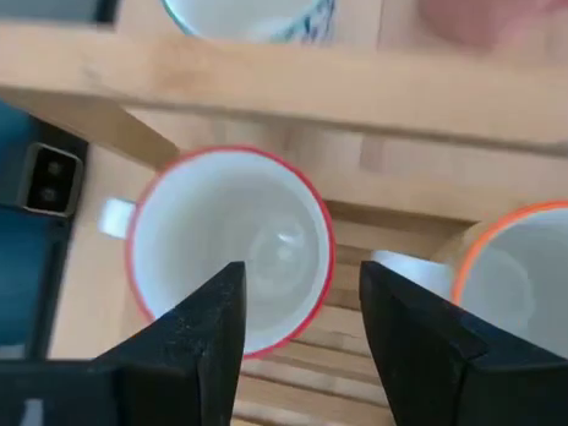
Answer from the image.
**From the camera's view, which side of the gripper is the handle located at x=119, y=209 on, left or right?**
Left

**Relative to the cup, is steering to the left a move toward or away from it?**
Away from

**Should a hand pushing the cup toward the gripper rest on its left side, camera's view?**
No

**To slide the handle toward the centre of the photo, which side of it should you push on, right or left?**
Left

